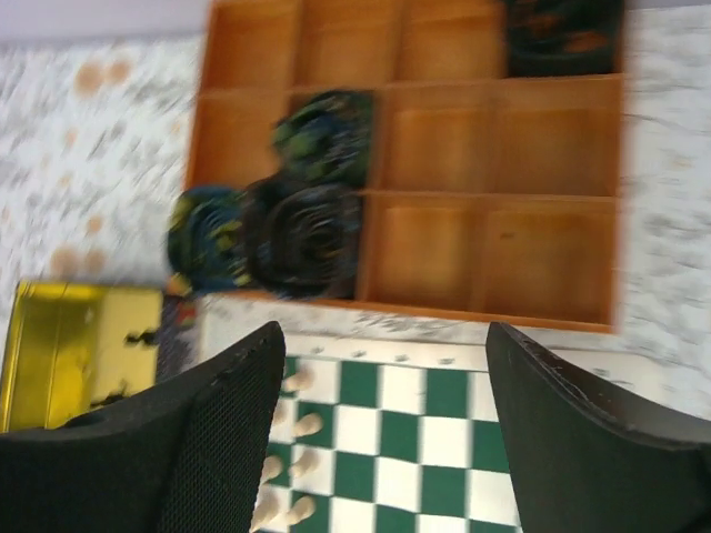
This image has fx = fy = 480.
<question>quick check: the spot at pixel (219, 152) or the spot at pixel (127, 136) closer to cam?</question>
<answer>the spot at pixel (219, 152)</answer>
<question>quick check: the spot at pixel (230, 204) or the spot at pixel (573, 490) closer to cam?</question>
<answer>the spot at pixel (573, 490)</answer>
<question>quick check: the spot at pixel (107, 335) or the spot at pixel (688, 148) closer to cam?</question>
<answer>the spot at pixel (688, 148)</answer>
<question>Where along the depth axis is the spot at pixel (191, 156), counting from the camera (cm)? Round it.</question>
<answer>42 cm</answer>
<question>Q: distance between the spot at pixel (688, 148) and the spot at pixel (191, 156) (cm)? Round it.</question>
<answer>39 cm</answer>
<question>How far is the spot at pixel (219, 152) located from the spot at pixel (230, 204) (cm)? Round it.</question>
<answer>7 cm</answer>
